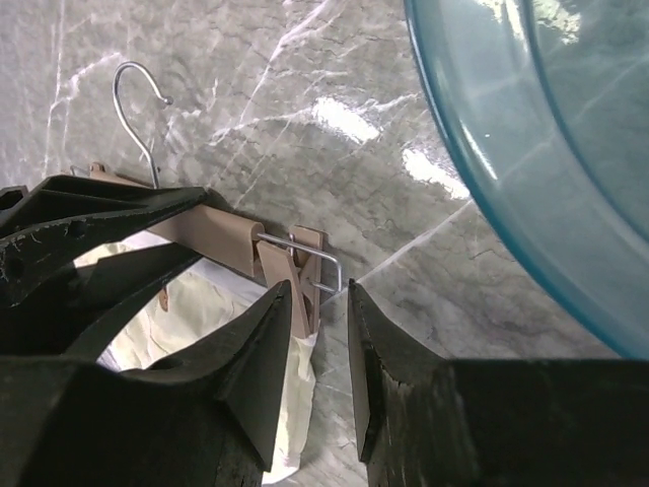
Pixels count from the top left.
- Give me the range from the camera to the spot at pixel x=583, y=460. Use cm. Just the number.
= 2.9
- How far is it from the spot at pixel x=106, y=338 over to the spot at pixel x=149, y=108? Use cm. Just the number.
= 15.0
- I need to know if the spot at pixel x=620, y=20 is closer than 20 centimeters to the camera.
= yes
